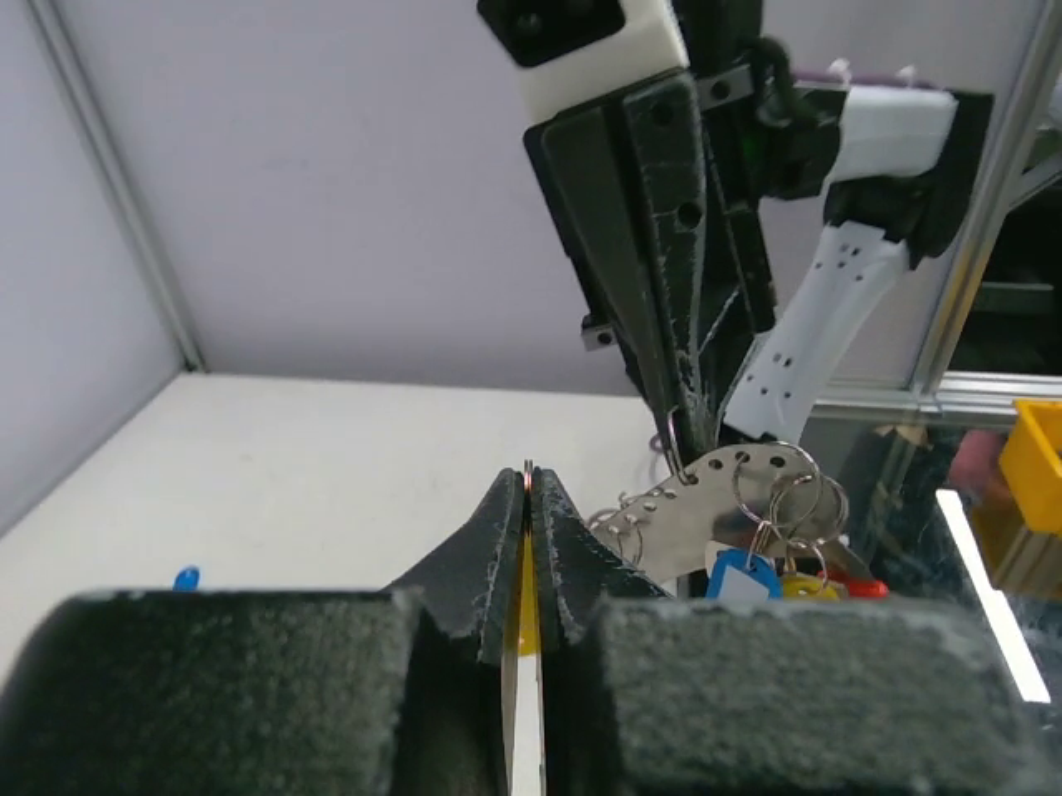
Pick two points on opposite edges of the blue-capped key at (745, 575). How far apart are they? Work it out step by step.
Physical size ≈ 1.8 cm
Edge pixels: (711, 572), (779, 579)
Size in the image = √((779 - 711)² + (579 - 572)²) = 68 px
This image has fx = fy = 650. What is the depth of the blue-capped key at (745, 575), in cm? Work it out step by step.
Depth = focal length · physical size / size in the image = 650 · 1.8 / 68 = 17.2 cm
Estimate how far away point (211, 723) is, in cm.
3.0
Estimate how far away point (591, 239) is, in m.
0.219
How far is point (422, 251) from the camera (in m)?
0.808
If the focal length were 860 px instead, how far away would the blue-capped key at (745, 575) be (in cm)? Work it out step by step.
Depth = focal length · physical size / size in the image = 860 · 1.8 / 68 = 22.8 cm
